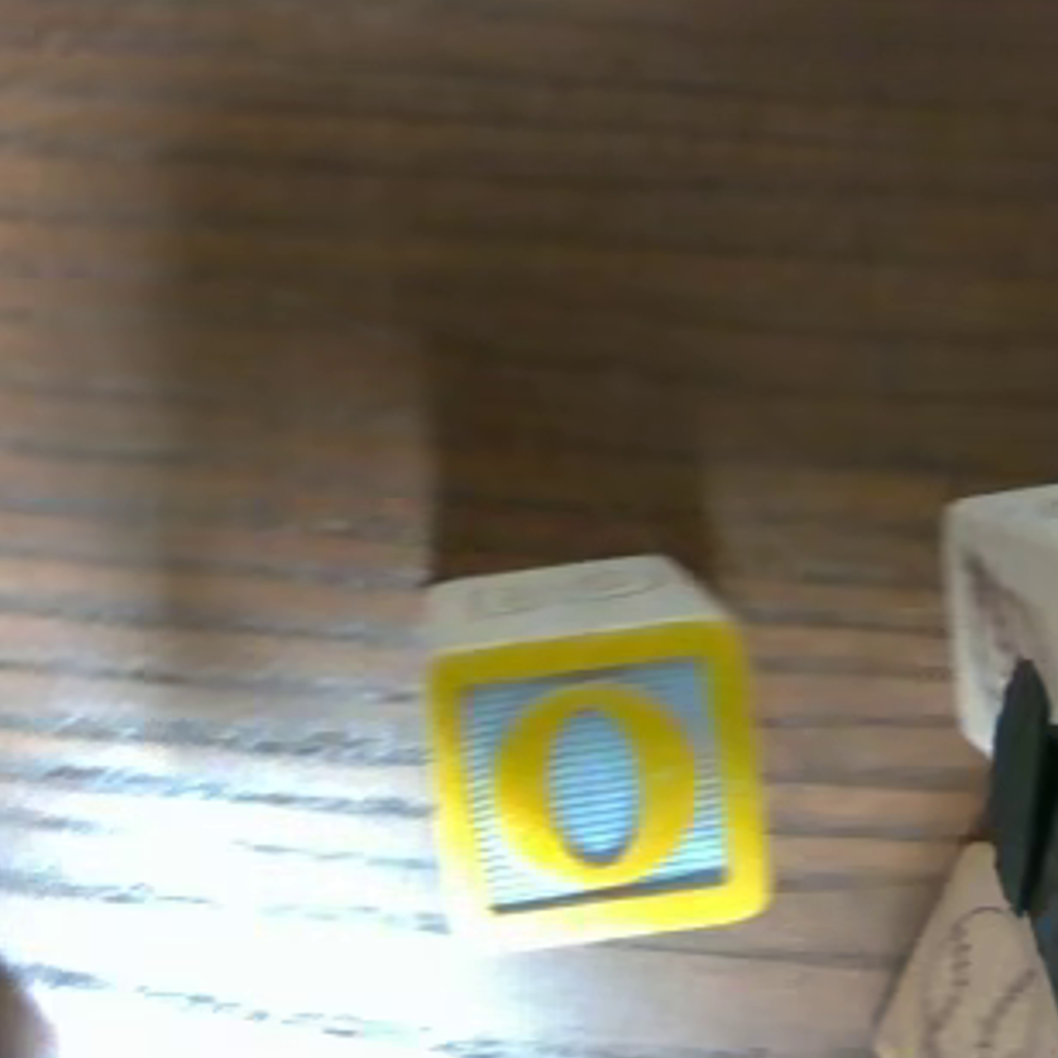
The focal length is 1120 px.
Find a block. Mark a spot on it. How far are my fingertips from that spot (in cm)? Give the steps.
Where the fingertips would meet: pixel (460, 862), depth ≈ 9.5 cm
Block: pixel (592, 719), depth ≈ 10.1 cm
Forward = object depth − fingertip depth = 10.1 − 9.5 = 0.6 cm
Right of the fingertips ≈ 1.2 cm
Down from the fingertips ≈ -1.1 cm
Distance = √(forward² + right² + down²) = √(0.6² + 1.2² + (-1.1)²) = 1.7 cm
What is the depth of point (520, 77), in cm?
12.6
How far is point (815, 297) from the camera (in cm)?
12.9
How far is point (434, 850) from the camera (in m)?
0.133
